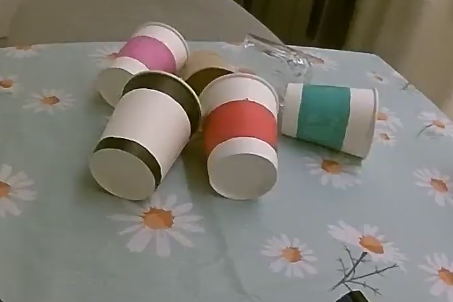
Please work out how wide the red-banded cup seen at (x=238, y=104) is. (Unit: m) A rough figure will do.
Best guess: 0.06 m.

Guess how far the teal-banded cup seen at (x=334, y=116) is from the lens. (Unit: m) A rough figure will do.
Roughly 0.36 m from the viewpoint.

